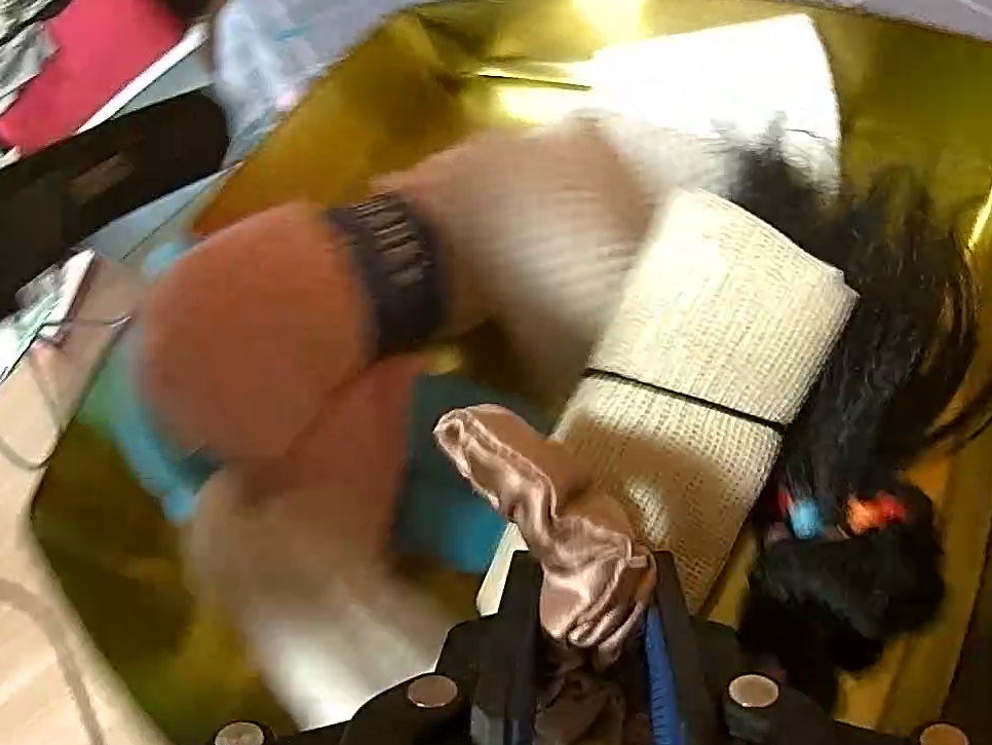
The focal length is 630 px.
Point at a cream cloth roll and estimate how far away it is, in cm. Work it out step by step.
Location: (726, 321)
Opposite edges: (596, 347), (780, 439)
Span in pixels = sqrt((780 - 596)^2 + (439 - 347)^2) = 206 px
True span ≈ 4.2 cm
Distance from the camera = focal length * true span / span in pixels = 630 * 4.2 / 206 = 12.8 cm
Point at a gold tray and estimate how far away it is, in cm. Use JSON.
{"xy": [960, 108], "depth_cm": 17.6}
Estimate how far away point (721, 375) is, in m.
0.121
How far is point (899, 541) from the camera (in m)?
0.107
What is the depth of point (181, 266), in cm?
12.6
